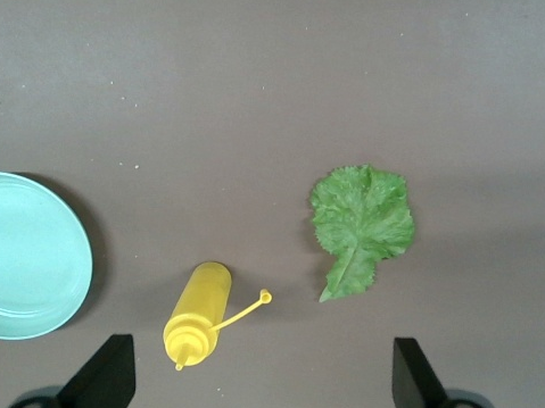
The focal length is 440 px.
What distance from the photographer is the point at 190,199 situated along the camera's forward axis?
0.512 metres

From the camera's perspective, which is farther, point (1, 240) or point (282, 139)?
point (1, 240)

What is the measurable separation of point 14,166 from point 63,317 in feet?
0.598

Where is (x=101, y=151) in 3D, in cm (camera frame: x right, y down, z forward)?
(-19.2, -5.9, 50.5)

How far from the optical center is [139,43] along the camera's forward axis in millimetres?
475

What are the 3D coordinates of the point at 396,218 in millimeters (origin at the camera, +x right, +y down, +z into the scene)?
(140, 17, 490)

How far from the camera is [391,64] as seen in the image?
0.467 meters

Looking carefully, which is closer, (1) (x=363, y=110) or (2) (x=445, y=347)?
(1) (x=363, y=110)

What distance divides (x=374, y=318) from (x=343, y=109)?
255mm

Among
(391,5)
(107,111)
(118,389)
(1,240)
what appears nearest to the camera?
(118,389)

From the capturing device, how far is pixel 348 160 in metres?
0.494

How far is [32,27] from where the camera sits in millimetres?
478

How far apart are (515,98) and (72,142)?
19.64 inches

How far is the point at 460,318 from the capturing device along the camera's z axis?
1.739 ft

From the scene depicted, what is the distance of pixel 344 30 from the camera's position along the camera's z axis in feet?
1.514

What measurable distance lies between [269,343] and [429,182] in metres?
0.275

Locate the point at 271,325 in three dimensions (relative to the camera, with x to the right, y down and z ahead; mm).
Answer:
(-1, 148, 544)

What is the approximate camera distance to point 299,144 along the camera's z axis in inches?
19.38

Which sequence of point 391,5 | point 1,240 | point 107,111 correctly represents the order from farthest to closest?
point 1,240 > point 107,111 > point 391,5

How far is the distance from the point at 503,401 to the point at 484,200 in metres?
0.269

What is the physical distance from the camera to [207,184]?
50.7 cm

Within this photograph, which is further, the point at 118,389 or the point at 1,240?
the point at 1,240

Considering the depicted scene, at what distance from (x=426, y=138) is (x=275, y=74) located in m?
0.182
